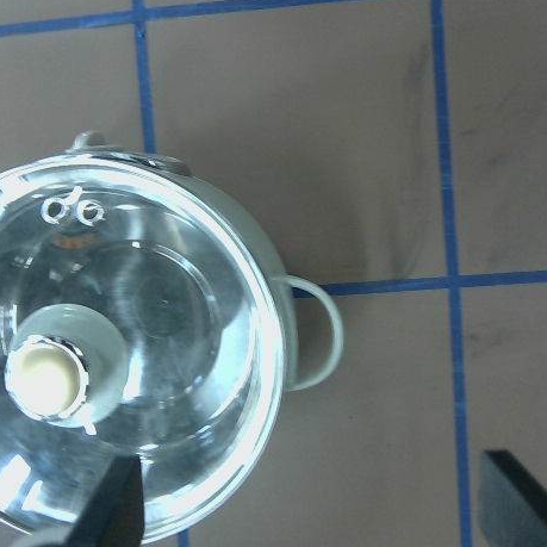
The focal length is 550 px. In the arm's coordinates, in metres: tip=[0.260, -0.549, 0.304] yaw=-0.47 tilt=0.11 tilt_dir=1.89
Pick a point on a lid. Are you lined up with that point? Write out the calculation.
Lid: pixel (91, 321)
Where the gripper would land: (309, 325)
Offset right in the picture ≈ -0.120 m
Offset up in the picture ≈ 0.025 m
Picture right, in the arm's axes = (cos(yaw), sin(yaw)) = (cos(-0.47), sin(-0.47)) = (0.892, -0.453)
Picture up, in the arm's axes = (-sin(yaw), cos(yaw)) = (0.453, 0.892)
Move = offset right · picture right + offset up · picture up = -0.120 · (0.892, -0.453) + 0.025 · (0.453, 0.892) = (-0.096, 0.077) m
New position = tip + move = (0.260, -0.549) + (-0.096, 0.077) = (0.164, -0.472) m
Distance to move = √((-0.096)² + 0.077²) = 0.123 m
Lined up (within 0.02 m)? 0.123 ≥ 0.02, so no
